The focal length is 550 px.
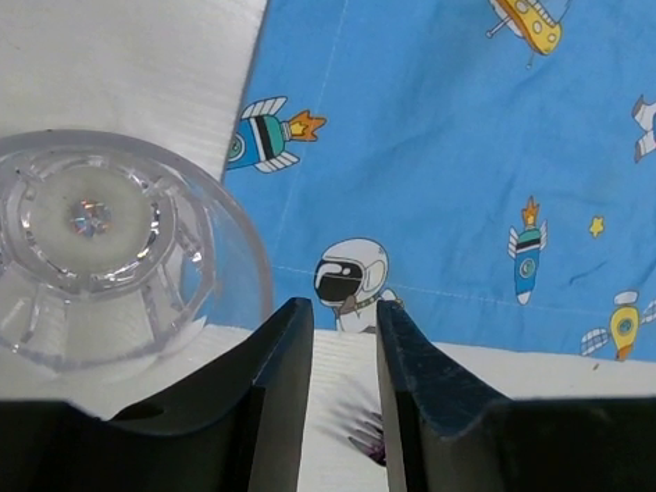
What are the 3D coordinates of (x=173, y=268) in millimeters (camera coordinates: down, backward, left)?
(9, -216, 60)

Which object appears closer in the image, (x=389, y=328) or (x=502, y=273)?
(x=389, y=328)

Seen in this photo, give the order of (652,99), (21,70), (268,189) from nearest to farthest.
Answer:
1. (21,70)
2. (268,189)
3. (652,99)

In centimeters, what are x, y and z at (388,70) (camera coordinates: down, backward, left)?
(-7.2, -22.2, -2.5)

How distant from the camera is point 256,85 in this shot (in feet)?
0.675

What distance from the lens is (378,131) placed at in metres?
0.229

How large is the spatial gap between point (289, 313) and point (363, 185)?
11.5 cm

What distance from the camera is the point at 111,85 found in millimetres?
189

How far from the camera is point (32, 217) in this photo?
193mm

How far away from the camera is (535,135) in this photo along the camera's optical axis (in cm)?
25.8

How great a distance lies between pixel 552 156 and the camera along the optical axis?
266 millimetres

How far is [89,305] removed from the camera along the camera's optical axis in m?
0.210

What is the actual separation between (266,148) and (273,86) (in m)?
0.023

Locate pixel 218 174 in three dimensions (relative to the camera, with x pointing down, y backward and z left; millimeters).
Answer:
(-27, -211, 41)

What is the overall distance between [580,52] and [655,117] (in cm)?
7.1

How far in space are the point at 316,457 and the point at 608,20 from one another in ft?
0.844

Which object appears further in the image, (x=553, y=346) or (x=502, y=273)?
(x=553, y=346)

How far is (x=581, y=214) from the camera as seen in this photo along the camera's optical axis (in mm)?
286

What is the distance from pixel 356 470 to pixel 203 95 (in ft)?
0.663

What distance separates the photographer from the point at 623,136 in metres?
0.279

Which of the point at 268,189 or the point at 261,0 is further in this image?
the point at 268,189

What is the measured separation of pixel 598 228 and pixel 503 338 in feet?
0.267

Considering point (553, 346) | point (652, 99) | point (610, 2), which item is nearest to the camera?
point (610, 2)
